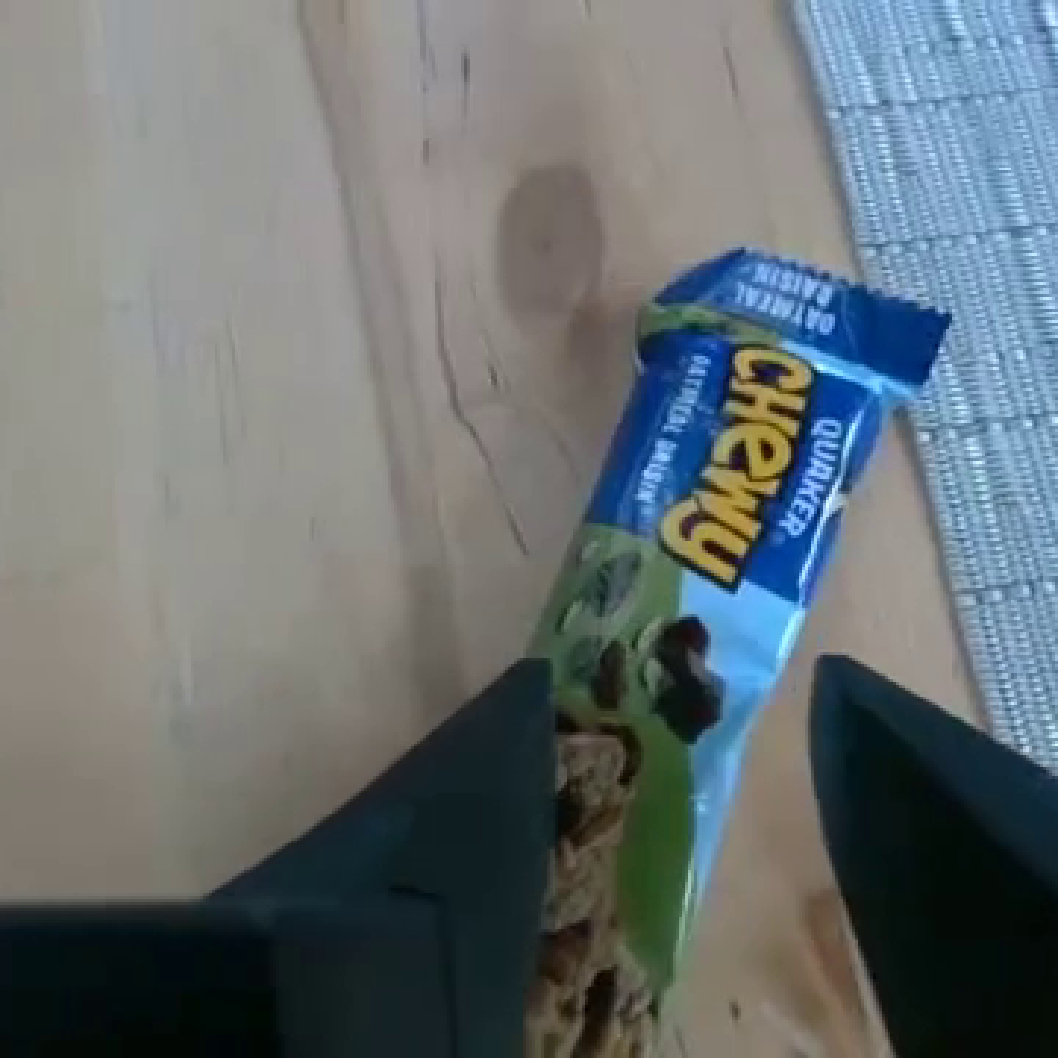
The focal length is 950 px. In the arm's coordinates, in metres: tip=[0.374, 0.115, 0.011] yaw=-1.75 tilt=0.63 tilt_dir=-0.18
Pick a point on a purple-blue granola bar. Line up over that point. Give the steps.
Purple-blue granola bar: pixel (709, 545)
Spot straight below the gripper: (685, 695)
Offset right in the picture: about 0.002 m
Offset up in the picture: about 0.016 m
Picture right, in the arm's axes = (cos(yaw), sin(yaw)) = (cos(-1.75), sin(-1.75)) = (-0.178, -0.984)
Picture up, in the arm's axes = (-sin(yaw), cos(yaw)) = (0.984, -0.178)
Move = offset right * picture right + offset up * picture up = 0.002 * (-0.178, -0.984) + 0.016 * (0.984, -0.178) = (0.015, -0.005) m
Goal = tip + move = (0.374, 0.115) + (0.015, -0.005) = (0.389, 0.110) m
Distance to move = sqrt(0.015^2 + (-0.005)^2) = 0.016 m
Lined up before the move (within 0.02 m)? 0.016 < 0.02, so yes
